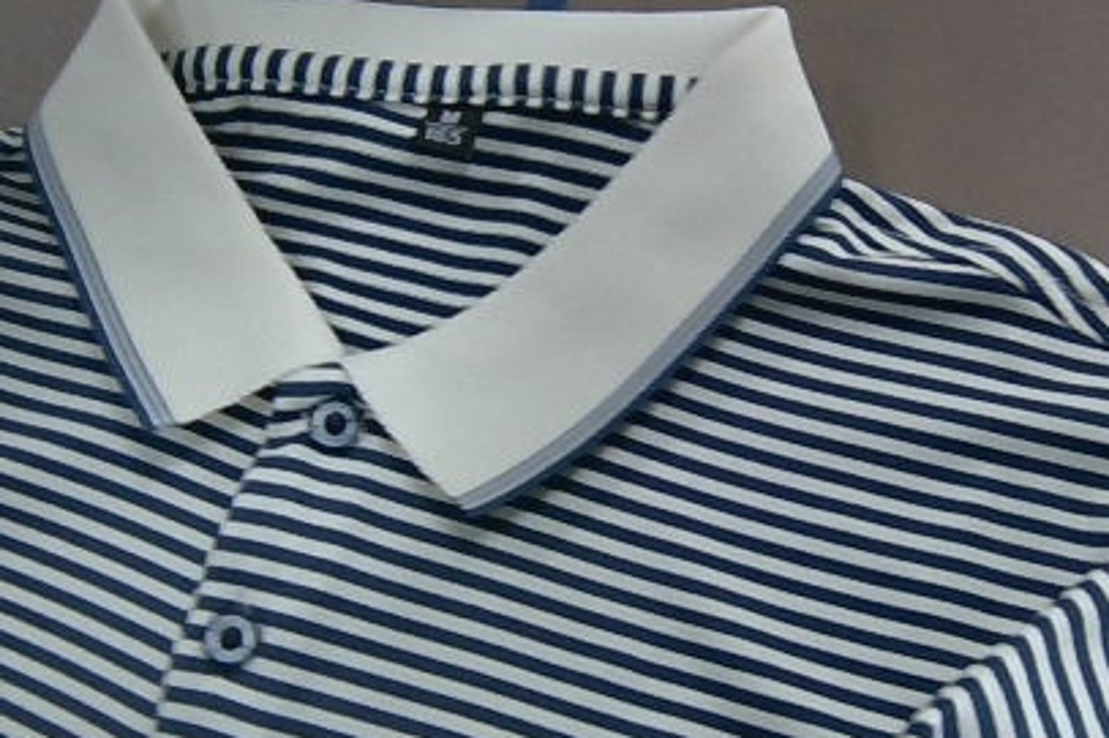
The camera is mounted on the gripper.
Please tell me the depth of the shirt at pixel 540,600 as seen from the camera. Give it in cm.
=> 25.7 centimeters.
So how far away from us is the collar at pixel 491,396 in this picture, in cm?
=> 26.9 centimeters or so.
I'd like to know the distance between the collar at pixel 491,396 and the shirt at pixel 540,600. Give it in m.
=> Somewhere around 0.046 meters.
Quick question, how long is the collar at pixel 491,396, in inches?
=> around 6.3 inches
